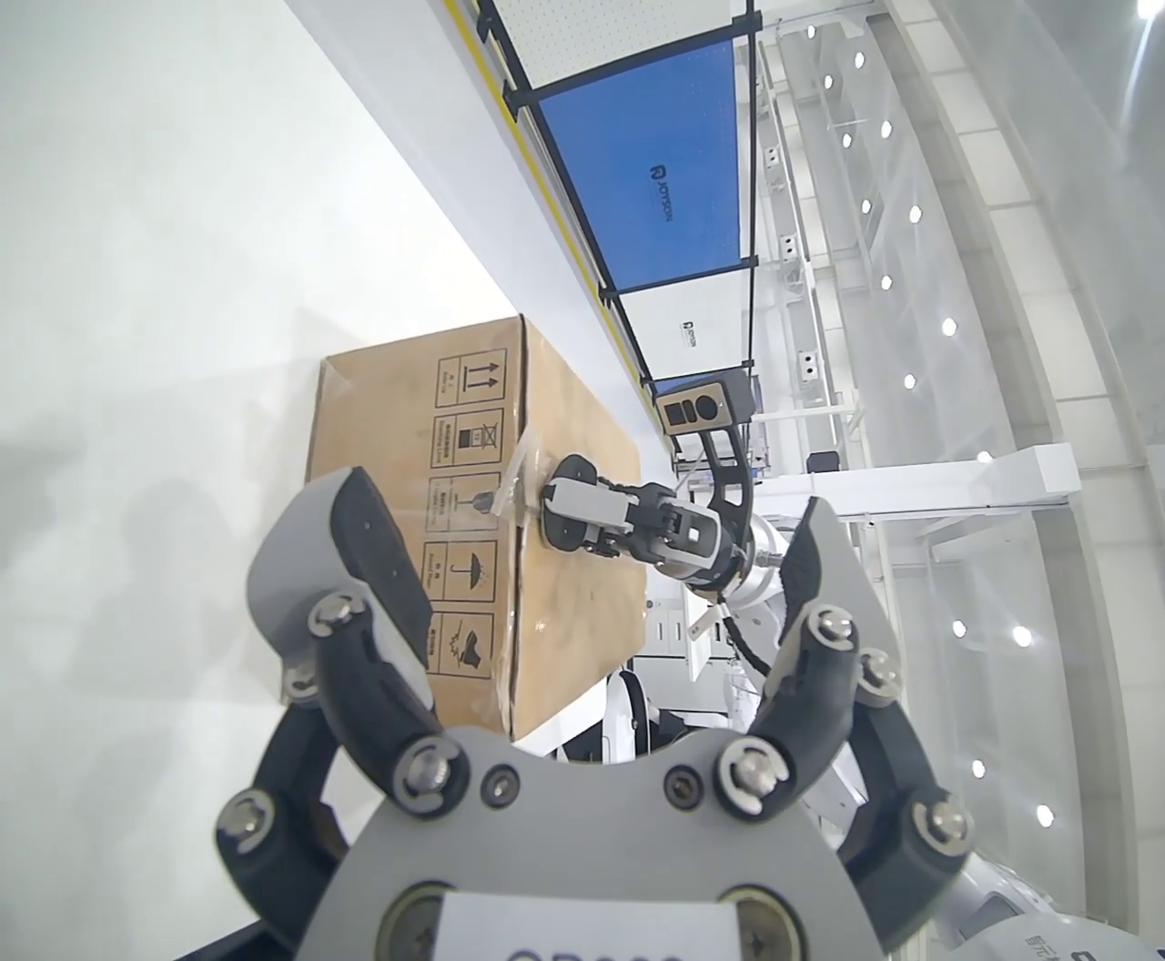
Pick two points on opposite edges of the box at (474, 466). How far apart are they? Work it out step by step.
Real size ≈ 27.7 cm
Endpoints: (406, 340), (593, 684)
Size in the image = sqrt((593 - 406)^2 + (684 - 340)^2) = 392 px
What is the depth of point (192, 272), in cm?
22.9
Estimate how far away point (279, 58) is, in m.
0.278
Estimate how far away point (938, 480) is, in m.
4.615
